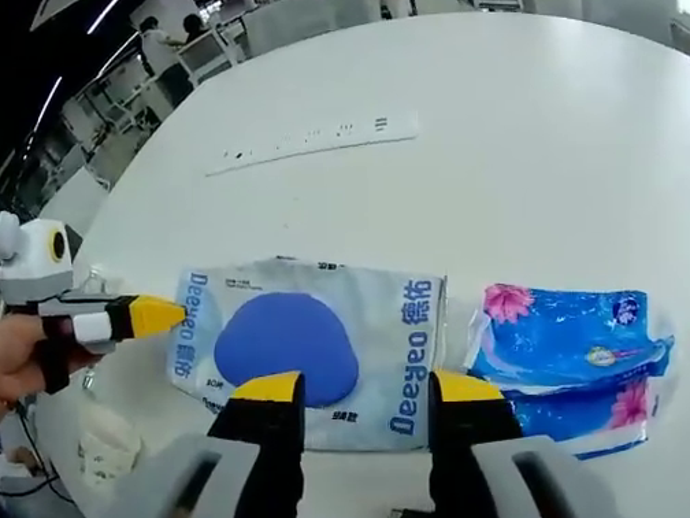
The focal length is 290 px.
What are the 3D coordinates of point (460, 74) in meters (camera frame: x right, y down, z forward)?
(0.159, -0.256, 0.320)

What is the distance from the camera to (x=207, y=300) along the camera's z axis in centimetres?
22.1

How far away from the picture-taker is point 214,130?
1.513ft

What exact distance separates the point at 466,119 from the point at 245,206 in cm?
25.6

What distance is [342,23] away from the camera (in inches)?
27.67

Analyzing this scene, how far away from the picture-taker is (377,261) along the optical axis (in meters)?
0.211

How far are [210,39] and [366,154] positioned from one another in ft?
9.086

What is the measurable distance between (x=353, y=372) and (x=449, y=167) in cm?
18.7

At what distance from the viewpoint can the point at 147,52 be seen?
210.6 centimetres

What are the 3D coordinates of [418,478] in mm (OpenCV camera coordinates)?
(39, 127, 126)

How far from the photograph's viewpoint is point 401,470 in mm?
132

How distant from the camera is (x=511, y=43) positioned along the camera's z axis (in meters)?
0.350

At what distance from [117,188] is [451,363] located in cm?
78.9

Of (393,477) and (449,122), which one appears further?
(449,122)

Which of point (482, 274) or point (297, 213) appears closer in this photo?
point (482, 274)

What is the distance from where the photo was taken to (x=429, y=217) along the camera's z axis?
21.6cm

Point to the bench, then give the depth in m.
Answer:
(525, 158), 0.215 m

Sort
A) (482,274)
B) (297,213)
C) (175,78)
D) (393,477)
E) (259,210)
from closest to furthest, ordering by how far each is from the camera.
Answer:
(393,477)
(482,274)
(297,213)
(259,210)
(175,78)
